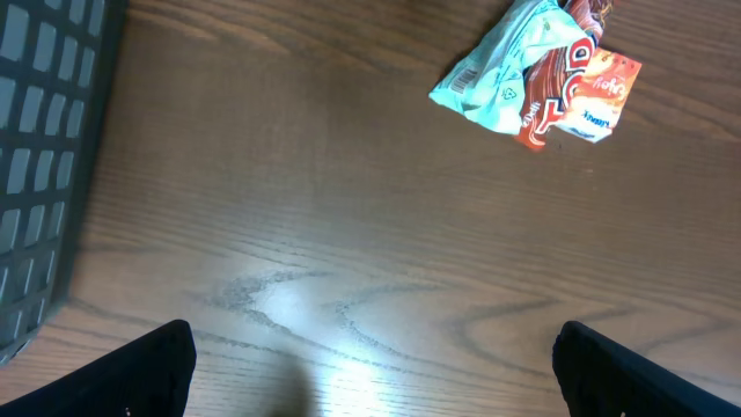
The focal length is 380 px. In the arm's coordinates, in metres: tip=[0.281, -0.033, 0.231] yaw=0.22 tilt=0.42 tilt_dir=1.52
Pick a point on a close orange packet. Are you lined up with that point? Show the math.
Close orange packet: pixel (591, 119)
Spot straight below the gripper: (340, 233)
Error right in the picture ≈ 0.209 m
Error up in the picture ≈ 0.100 m
Picture right, in the arm's axes = (cos(yaw), sin(yaw)) = (cos(0.22), sin(0.22)) = (0.976, 0.218)
Picture up, in the arm's axes = (-sin(yaw), cos(yaw)) = (-0.218, 0.976)
Move = error right * picture right + error up * picture up = 0.209 * (0.976, 0.218) + 0.100 * (-0.218, 0.976) = (0.182, 0.143) m
Target = tip + move = (0.281, -0.033) + (0.182, 0.143) = (0.463, 0.110) m
Distance to move = sqrt(0.182^2 + 0.143^2) = 0.231 m
Lined up (within 0.02 m)? 0.231 >= 0.02, so no
